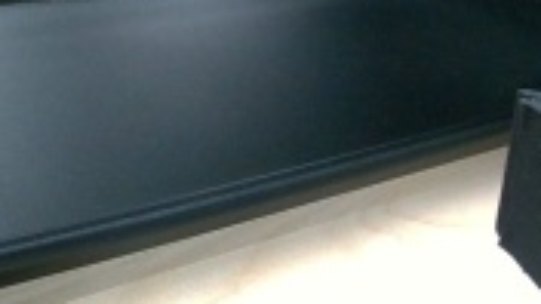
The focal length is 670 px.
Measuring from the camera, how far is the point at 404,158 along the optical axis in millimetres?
246

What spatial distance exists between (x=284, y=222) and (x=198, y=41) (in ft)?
0.396

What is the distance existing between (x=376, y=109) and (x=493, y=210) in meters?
0.058

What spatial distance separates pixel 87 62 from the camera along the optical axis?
28.3 centimetres

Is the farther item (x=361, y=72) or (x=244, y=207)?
(x=361, y=72)

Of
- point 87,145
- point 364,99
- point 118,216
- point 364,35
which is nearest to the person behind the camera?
point 118,216

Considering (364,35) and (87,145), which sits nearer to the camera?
(87,145)

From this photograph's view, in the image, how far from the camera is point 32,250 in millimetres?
178

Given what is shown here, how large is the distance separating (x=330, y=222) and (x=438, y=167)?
6.0cm

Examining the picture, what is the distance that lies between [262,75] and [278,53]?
25 millimetres

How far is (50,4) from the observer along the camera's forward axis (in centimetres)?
33.6

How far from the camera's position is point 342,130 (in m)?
0.255

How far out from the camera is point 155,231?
0.195m

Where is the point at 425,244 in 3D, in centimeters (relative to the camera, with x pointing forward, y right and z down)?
(22.8, 4.9, 2.9)

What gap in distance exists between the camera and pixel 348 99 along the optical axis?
28.1 cm

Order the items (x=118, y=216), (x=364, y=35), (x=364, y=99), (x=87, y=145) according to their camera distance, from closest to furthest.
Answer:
1. (x=118, y=216)
2. (x=87, y=145)
3. (x=364, y=99)
4. (x=364, y=35)

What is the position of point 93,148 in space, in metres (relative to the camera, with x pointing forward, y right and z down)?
(0.230, -0.062, -0.001)

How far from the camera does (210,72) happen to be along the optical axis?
28.7 cm

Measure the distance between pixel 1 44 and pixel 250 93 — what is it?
0.117m

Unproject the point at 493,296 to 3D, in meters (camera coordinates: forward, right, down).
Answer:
(0.211, 0.064, 0.041)

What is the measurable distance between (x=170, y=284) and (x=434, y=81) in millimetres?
167

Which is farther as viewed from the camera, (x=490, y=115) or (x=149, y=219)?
(x=490, y=115)

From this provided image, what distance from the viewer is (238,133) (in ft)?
0.813
